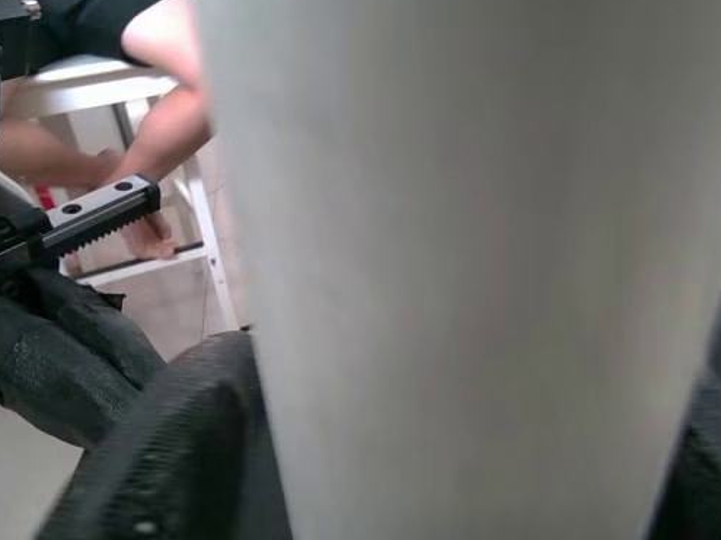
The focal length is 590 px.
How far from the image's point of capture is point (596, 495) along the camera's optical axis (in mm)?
59

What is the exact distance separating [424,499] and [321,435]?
0.012 metres

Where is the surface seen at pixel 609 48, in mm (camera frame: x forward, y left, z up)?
(42, -18, 16)

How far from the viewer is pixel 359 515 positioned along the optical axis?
0.063 meters

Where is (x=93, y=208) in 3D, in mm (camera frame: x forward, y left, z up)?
(188, 84, 19)

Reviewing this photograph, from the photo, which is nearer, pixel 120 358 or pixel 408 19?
pixel 408 19

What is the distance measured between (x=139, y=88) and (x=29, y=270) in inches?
34.87

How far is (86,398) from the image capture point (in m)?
0.124

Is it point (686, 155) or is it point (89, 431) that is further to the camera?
point (89, 431)

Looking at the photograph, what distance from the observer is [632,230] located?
1.93 inches

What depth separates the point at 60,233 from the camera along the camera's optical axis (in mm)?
173

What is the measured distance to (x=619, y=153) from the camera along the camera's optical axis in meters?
0.046

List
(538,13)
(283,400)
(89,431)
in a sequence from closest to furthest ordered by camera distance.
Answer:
(538,13), (283,400), (89,431)

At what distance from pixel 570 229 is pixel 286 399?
34 millimetres

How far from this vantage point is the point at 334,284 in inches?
2.13

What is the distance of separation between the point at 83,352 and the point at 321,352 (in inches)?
3.90

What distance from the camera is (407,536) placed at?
0.061m
